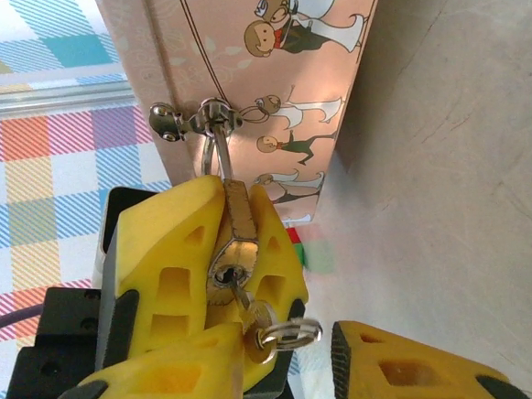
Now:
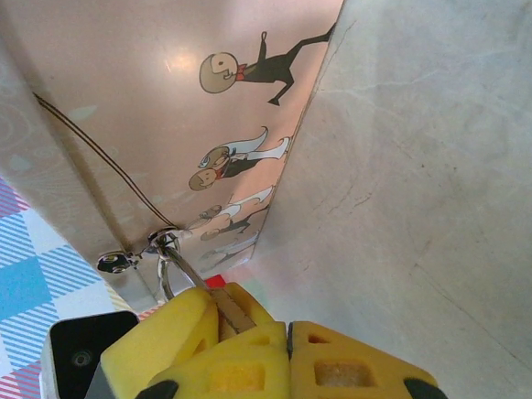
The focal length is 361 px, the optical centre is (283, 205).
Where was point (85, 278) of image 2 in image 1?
hidden
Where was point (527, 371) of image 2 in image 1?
out of view
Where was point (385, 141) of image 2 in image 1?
[496, 55]
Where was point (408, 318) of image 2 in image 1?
[480, 242]
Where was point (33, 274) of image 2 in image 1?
hidden
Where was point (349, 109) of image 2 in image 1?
[467, 28]
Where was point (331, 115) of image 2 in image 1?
[446, 38]
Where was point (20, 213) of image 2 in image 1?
[136, 145]
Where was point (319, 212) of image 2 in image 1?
[412, 144]
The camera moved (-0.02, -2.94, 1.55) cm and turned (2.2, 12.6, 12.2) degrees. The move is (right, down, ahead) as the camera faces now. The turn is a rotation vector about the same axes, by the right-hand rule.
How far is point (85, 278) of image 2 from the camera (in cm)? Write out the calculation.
Same point in image 1: hidden, so can't triangulate
Depth ≈ 66.1 cm
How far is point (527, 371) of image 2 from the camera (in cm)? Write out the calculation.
Same point in image 1: out of view, so can't triangulate
Depth ≈ 7.8 cm
